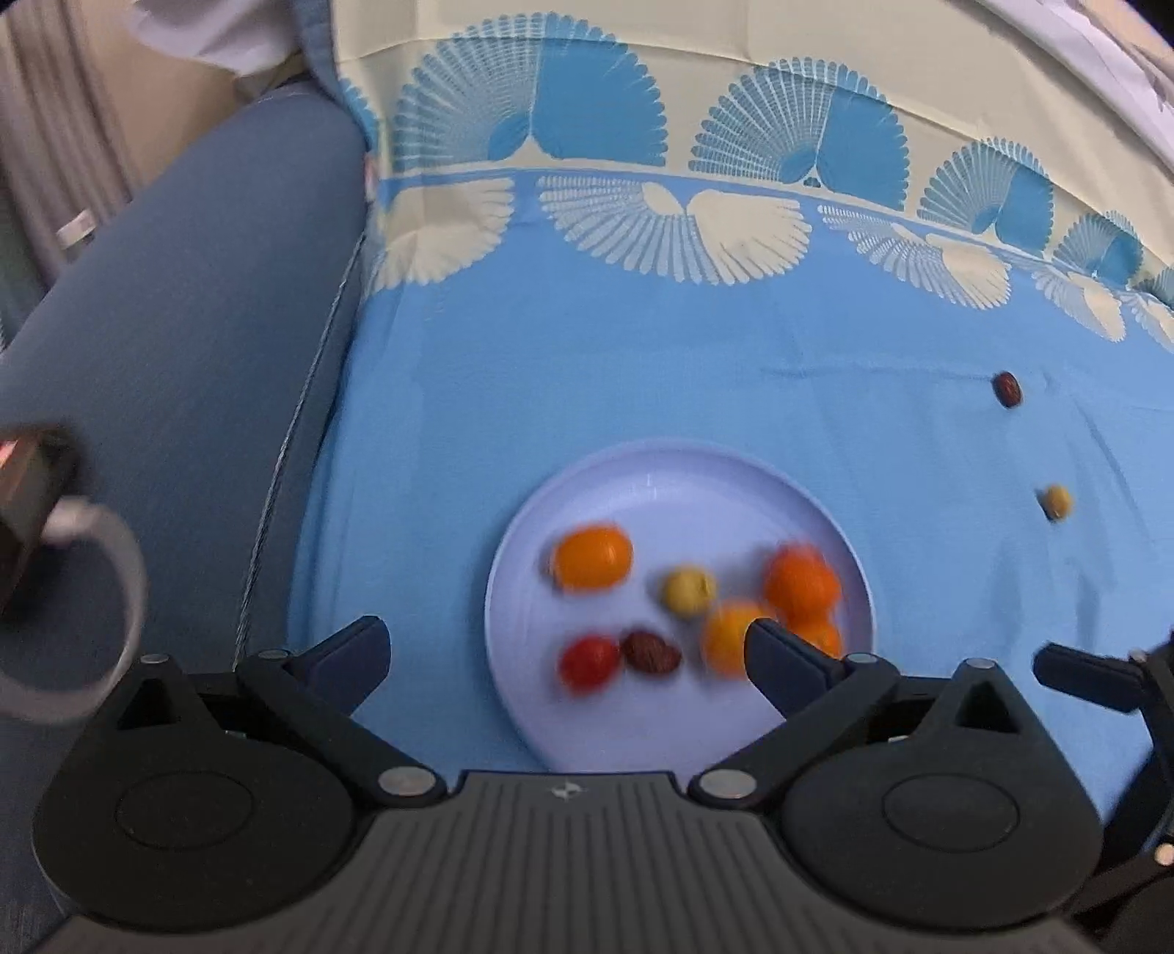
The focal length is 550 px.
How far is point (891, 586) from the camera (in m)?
0.282
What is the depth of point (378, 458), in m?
0.321
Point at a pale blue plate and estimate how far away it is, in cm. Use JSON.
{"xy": [660, 470], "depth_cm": 30.5}
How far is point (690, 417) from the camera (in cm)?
35.2
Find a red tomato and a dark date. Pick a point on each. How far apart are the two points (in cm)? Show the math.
Red tomato: pixel (588, 663), depth: about 23.4 cm
Dark date: pixel (650, 652), depth: about 24.4 cm
Difference in the image plane: about 2.9 cm
Depth difference = 24.4 - 23.4 = 1.0 cm
Straight-line distance = sqrt(difference in the image plane^2 + depth difference^2) = sqrt(2.9^2 + 1.0^2) = 3.1 cm
